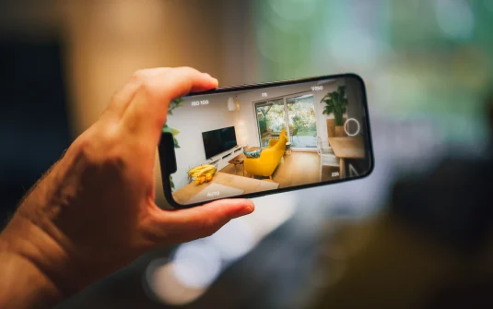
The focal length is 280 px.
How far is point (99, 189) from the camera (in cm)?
15.2
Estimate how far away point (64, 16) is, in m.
0.27
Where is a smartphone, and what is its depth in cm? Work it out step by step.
Position in the image: (265, 138)
Edges: (160, 159), (369, 120)
Size in pixels = √((369 - 160)² + (159 - 120)²) = 213 px
True size ≈ 14.2 cm
Distance from the camera = focal length · true size / size in pixels = 280 · 14.2 / 213 = 18.7 cm
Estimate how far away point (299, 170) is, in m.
0.19
